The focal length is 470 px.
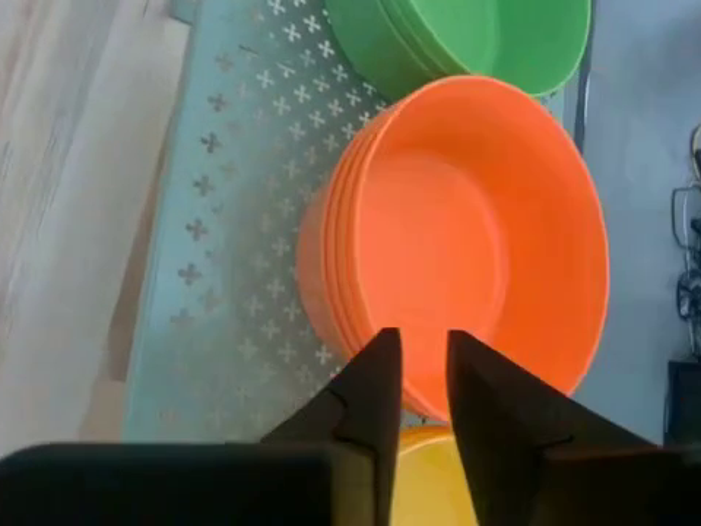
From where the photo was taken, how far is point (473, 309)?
0.696 feet

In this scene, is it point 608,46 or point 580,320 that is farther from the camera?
point 608,46

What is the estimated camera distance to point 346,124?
0.665ft

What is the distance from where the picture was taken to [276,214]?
18.4 centimetres

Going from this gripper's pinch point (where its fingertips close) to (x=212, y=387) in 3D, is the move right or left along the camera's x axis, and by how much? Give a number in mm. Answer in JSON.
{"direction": "left", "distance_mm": 65}

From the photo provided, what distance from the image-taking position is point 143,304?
0.524ft

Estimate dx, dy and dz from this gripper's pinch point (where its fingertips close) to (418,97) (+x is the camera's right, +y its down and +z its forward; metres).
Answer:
(0.004, -0.072, 0.042)

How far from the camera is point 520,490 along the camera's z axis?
0.06 m

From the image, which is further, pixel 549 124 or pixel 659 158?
pixel 659 158

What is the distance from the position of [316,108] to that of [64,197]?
0.529 feet

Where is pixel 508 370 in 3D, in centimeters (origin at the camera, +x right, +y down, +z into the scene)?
(2.8, 1.9, 8.1)

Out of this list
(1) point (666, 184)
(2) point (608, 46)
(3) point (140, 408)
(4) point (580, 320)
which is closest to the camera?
(3) point (140, 408)

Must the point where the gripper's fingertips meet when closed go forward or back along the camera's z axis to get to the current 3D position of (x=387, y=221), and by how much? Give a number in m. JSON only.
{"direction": "forward", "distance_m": 0.086}

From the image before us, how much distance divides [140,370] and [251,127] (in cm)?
9.3

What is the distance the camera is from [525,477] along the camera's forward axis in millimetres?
62

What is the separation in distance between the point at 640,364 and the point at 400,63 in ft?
7.46

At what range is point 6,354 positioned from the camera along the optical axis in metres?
0.25

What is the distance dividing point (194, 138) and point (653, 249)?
2428mm

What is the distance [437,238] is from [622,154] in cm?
220.1

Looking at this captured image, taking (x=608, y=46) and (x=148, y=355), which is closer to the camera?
(x=148, y=355)

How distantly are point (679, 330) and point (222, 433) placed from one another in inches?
103.42

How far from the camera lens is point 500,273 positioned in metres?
0.22

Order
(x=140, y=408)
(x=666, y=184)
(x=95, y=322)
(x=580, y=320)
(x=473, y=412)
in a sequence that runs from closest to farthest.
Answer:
(x=473, y=412) < (x=140, y=408) < (x=580, y=320) < (x=95, y=322) < (x=666, y=184)

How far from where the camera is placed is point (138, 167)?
0.944ft

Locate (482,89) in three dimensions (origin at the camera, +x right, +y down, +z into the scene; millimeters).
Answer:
(46, -60, 162)

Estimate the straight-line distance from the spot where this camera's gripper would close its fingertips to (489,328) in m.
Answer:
0.12

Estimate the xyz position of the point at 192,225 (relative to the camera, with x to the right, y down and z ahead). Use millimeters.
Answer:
(-54, -13, 168)
